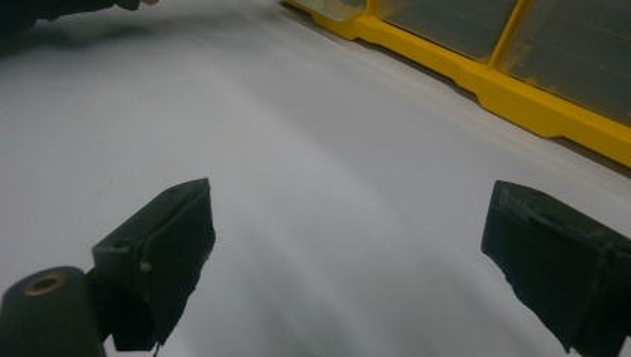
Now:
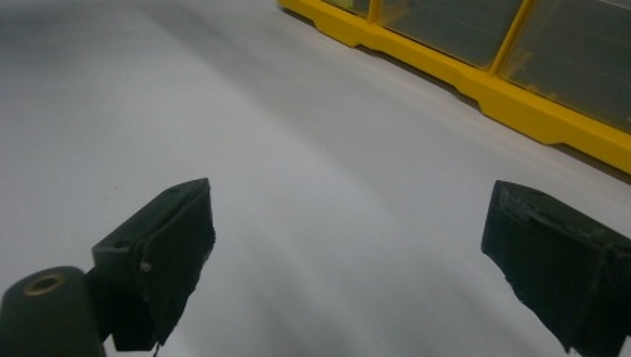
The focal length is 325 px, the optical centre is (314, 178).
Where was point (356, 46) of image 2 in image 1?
[354, 39]
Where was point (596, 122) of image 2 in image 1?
[595, 115]
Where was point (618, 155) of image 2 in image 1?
[617, 148]
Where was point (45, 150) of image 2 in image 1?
[40, 144]
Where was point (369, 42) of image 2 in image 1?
[367, 35]
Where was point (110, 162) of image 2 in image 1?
[106, 156]
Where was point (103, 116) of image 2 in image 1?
[98, 110]
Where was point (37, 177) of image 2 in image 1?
[32, 171]
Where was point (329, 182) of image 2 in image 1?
[326, 175]
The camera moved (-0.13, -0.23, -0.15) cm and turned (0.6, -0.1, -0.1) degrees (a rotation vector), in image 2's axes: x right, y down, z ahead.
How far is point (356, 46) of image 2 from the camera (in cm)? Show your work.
Same point in image 1: (354, 39)
Lens distortion: small
Corrected for the turn = (354, 39) rotated by (-0.6, 0.1, 0.1) degrees = (355, 43)
Parallax in y = 43 - 46 = -3 px, too small to triangulate
Depth ≈ 32.2 cm
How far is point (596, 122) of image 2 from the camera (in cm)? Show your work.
Same point in image 1: (595, 115)
Lens distortion: small
Corrected for the turn = (595, 115) rotated by (-0.6, 0.1, 0.1) degrees = (596, 119)
Parallax in y = 119 - 122 = -3 px, too small to triangulate
Depth ≈ 21.0 cm
